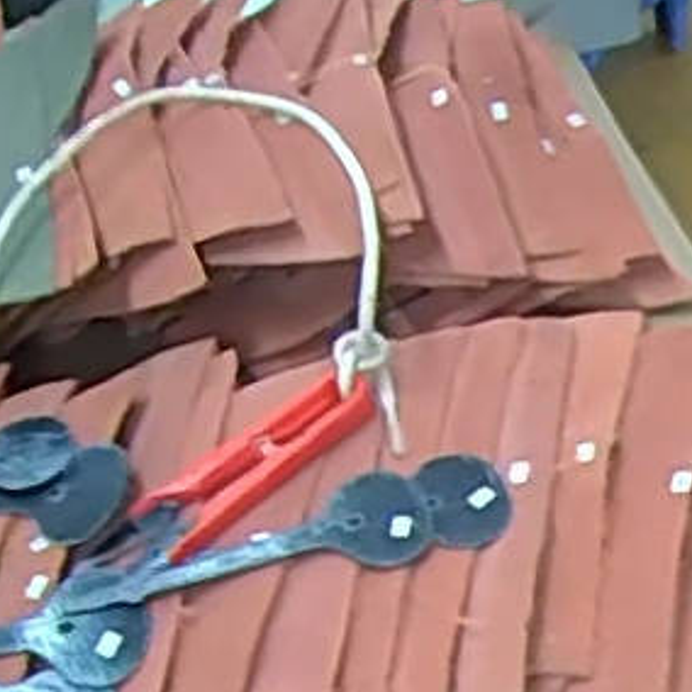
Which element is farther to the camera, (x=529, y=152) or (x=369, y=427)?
(x=529, y=152)

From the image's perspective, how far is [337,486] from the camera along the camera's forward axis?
0.45 meters

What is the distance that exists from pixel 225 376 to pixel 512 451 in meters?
0.11

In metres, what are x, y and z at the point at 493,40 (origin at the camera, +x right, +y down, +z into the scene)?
(0.061, -0.126, 0.624)

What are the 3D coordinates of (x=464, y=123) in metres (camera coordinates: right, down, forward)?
(0.043, -0.081, 0.547)

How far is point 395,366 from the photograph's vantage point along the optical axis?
1.567 ft

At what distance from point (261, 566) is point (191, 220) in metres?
0.13

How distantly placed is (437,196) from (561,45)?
0.19 m

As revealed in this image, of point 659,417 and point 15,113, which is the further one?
point 15,113

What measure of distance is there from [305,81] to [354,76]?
0.059 feet

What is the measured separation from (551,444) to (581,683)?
8.0cm

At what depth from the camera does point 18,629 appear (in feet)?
1.38

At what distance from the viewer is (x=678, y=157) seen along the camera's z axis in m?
1.71

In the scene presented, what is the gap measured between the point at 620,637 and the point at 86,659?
150 mm

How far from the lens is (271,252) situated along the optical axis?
49.4 centimetres

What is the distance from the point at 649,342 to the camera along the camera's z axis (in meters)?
0.50

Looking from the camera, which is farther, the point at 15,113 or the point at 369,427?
the point at 15,113

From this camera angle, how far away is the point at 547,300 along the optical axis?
516 millimetres

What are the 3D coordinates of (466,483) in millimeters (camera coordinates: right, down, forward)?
(36, 41, 441)

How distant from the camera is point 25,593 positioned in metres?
0.43

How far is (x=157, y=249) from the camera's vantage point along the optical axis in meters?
0.50
